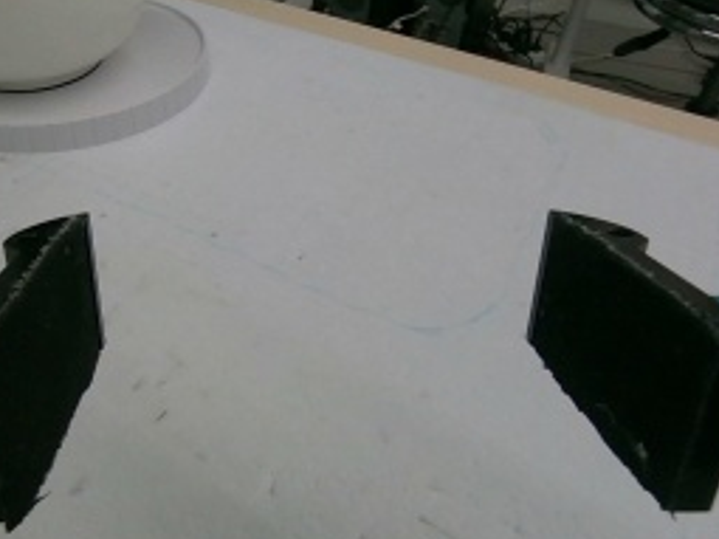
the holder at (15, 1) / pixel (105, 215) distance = 9.6 centimeters
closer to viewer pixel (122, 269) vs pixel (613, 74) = Pixel (122, 269)
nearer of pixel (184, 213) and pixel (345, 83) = Pixel (184, 213)
